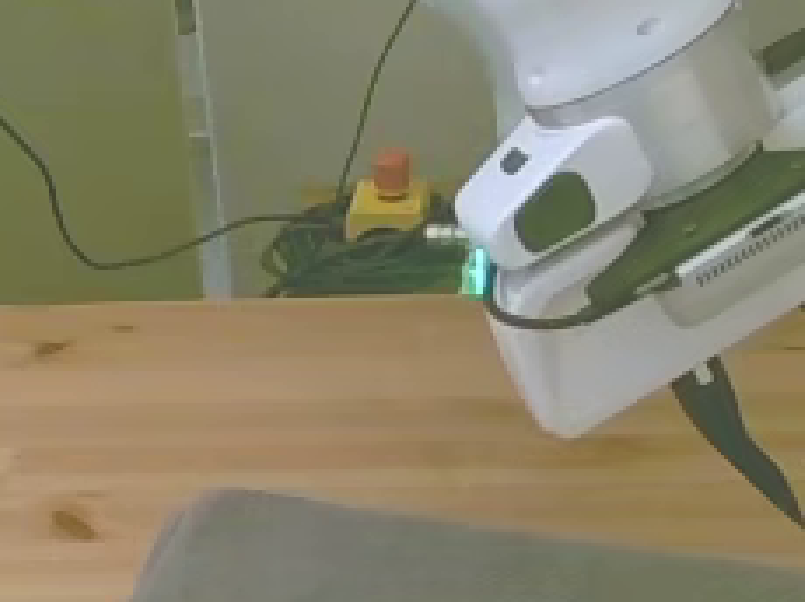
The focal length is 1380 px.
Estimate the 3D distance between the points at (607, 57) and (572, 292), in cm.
9.5
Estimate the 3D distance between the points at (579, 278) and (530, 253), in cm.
3.0
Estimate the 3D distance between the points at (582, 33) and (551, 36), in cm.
1.2
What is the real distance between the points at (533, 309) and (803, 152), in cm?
12.2
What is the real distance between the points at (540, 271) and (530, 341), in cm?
2.9
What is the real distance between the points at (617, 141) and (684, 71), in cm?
3.3
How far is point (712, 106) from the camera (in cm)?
49.5
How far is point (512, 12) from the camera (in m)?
0.49
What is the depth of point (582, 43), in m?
0.49
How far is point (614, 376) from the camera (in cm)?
55.3
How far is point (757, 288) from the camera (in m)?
0.55
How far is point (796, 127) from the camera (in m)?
0.53
